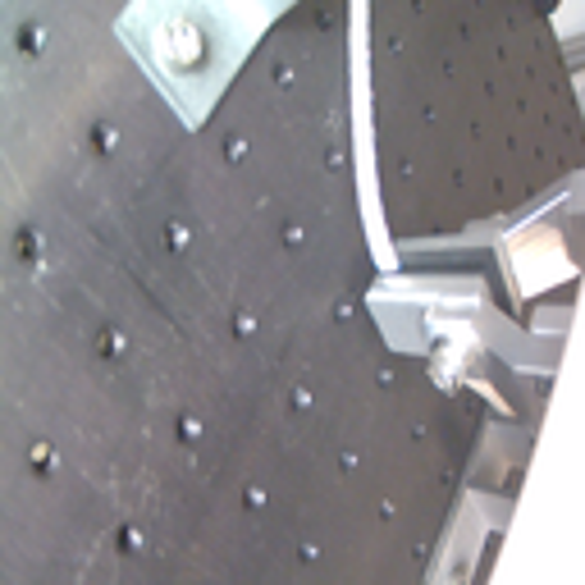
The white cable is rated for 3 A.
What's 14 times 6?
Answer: 14 times 6 is 84.
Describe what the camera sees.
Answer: A dark surface dotted with rows of holes, with a bolted metal plate, a white cable and some metal hardware on the right.
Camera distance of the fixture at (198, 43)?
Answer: 4.4in
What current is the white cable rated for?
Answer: The white cable is rated for 3 A.
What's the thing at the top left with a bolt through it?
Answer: A pale metal plate or bracket
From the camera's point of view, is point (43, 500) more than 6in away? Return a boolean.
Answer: false
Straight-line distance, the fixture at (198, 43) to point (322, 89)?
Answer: 1.7in
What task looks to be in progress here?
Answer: Handling or routing a cable
